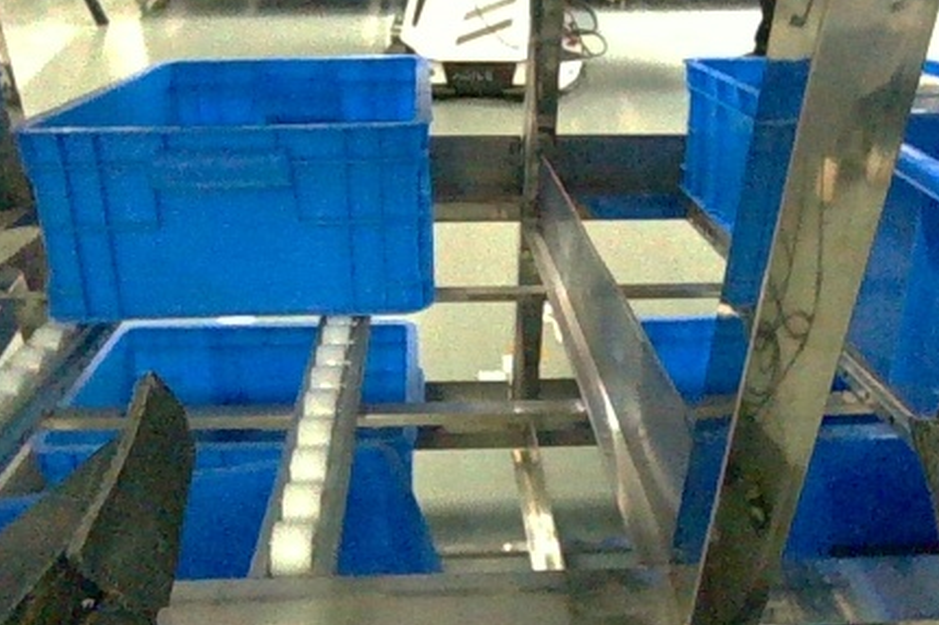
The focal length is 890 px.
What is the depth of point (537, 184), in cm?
109.0
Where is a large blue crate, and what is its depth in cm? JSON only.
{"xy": [255, 184], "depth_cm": 68.4}
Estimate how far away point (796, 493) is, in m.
0.38
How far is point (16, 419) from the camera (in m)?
0.62
